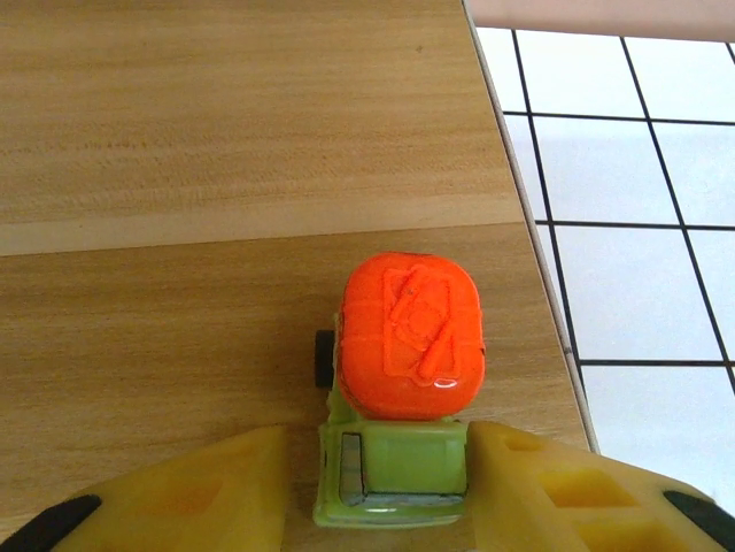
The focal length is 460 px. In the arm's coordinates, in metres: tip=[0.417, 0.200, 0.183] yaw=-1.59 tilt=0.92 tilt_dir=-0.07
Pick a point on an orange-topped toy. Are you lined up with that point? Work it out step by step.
Orange-topped toy: pixel (411, 350)
Going straight down, the gripper lands at: (377, 448)
Gap right in the picture ~ 0.004 m
Gap up in the picture ~ 0.012 m
Picture right, in the arm's axes = (cos(yaw), sin(yaw)) = (cos(-1.59), sin(-1.59)) = (-0.019, -1.000)
Picture up, in the arm's axes = (-sin(yaw), cos(yaw)) = (1.000, -0.019)
Move = gap right * picture right + gap up * picture up = 0.004 * (-0.019, -1.000) + 0.012 * (1.000, -0.019) = (0.012, -0.004) m
New position = tip + move = (0.417, 0.200) + (0.012, -0.004) = (0.429, 0.196) m
Distance to move = sqrt(0.012**2 + (-0.004)**2) = 0.013 m
Lined up (within 0.02 m)? 0.013 < 0.02, so yes
